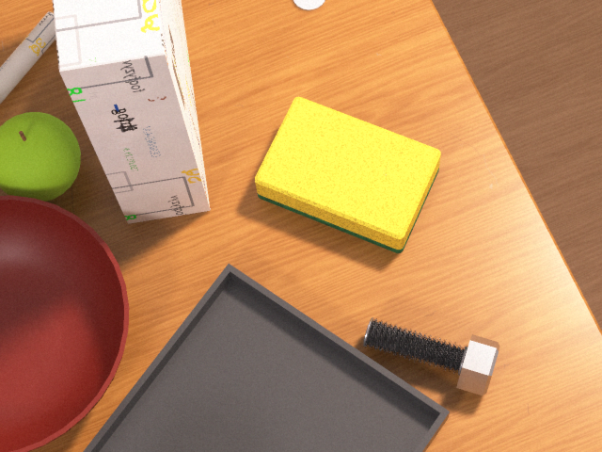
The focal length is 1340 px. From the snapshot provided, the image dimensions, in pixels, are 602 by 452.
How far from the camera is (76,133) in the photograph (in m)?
0.92

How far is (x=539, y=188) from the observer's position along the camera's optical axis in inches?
73.01

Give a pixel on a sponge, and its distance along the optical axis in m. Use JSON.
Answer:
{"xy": [348, 174], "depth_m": 0.865}

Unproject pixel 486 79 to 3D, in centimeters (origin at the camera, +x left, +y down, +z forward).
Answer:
(-26.7, -21.0, 192.1)

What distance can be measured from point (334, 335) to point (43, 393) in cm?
18.8

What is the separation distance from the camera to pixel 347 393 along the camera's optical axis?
0.84m

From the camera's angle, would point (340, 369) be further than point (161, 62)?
Yes

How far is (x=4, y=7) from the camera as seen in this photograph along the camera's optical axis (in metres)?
0.96

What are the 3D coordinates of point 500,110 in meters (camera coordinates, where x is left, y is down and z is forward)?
(-0.285, -0.164, 1.902)

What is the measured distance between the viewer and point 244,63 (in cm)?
93.1

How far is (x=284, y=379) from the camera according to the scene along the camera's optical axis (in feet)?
2.77

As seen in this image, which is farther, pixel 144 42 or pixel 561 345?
pixel 561 345

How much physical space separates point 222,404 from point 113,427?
6.9 cm

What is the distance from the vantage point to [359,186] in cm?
86.1

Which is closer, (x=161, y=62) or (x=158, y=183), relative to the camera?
(x=161, y=62)

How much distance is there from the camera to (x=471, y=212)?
88.2 centimetres

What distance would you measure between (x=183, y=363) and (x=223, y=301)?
4.8cm

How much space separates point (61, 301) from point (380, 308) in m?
0.21
